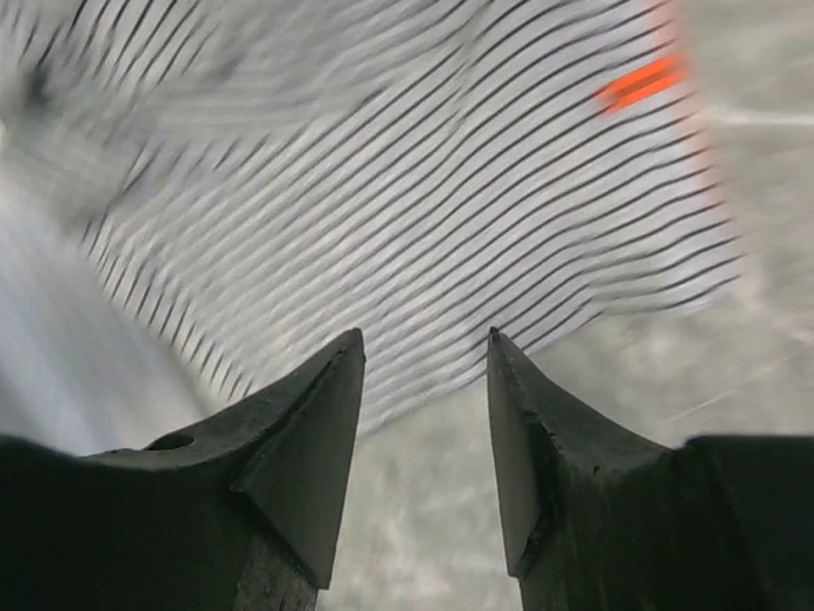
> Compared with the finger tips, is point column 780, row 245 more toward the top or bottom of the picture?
Point column 780, row 245 is nearer the top of the picture than the finger tips.
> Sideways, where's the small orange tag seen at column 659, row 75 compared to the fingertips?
For the small orange tag seen at column 659, row 75: 8.1 centimetres to the right.
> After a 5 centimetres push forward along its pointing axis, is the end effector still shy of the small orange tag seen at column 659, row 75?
yes
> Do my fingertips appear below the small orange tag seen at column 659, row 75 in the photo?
Yes.
